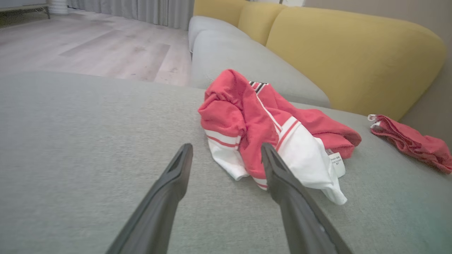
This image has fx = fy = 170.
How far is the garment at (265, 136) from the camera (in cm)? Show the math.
Physical span ≈ 18.5 cm
Endpoints: (198, 111), (330, 161)
Span in the image = sqrt((330 - 198)^2 + (161 - 111)^2) = 141 px
Depth = focal length * physical span / span in the image = 170 * 18.5 / 141 = 22.3 cm
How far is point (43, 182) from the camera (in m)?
0.15
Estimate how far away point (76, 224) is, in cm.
13.6
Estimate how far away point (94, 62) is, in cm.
123.3
